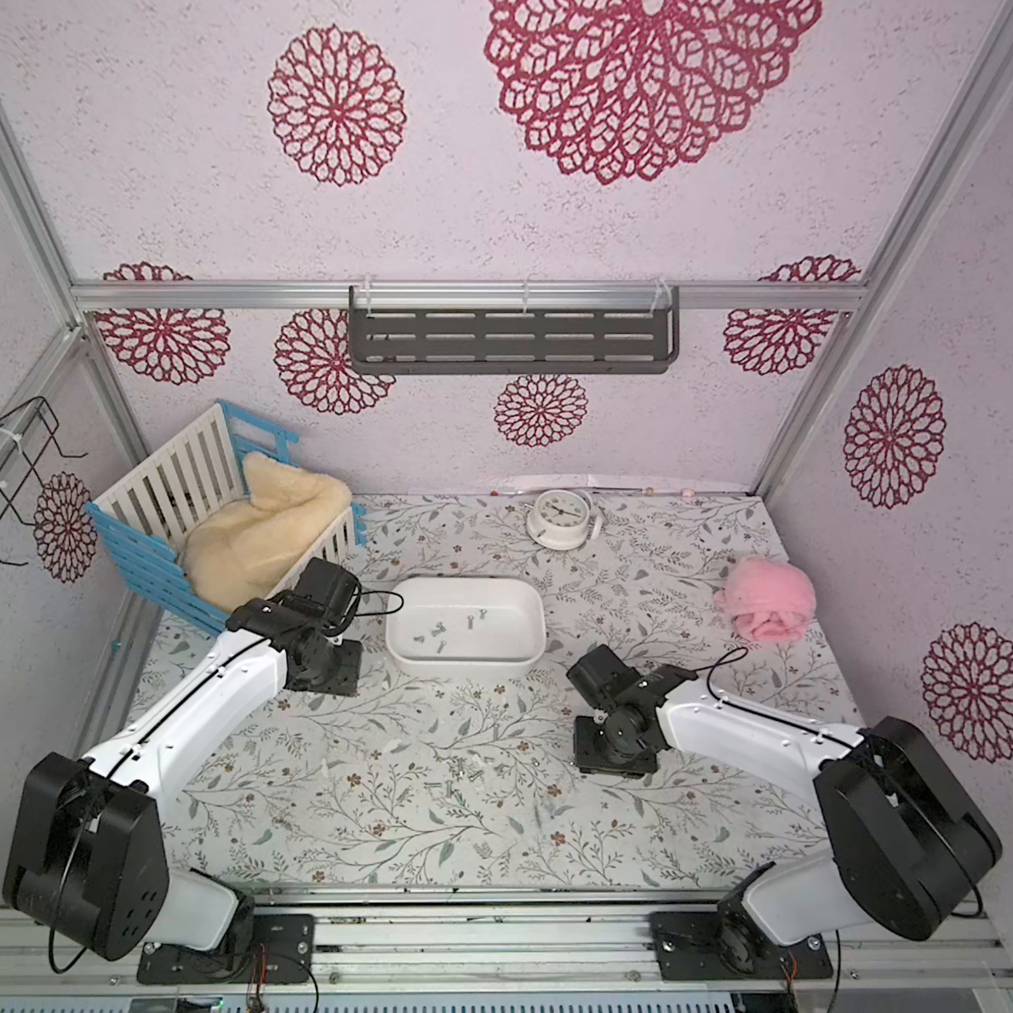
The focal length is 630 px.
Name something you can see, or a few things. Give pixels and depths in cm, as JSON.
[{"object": "white storage box", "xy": [442, 620], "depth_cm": 105.3}, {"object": "white alarm clock", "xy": [561, 518], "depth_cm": 115.1}, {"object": "pink plush toy", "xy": [769, 602], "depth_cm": 96.8}, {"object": "cream plush cloth", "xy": [288, 506], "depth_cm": 111.7}]
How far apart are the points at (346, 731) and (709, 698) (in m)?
0.526
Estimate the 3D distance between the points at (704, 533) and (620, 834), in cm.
59.6
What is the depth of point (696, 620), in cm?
105.6
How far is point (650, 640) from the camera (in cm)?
103.4
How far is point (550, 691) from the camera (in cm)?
97.7
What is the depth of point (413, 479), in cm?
125.6
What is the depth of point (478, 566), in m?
1.136
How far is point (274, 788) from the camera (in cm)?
88.3
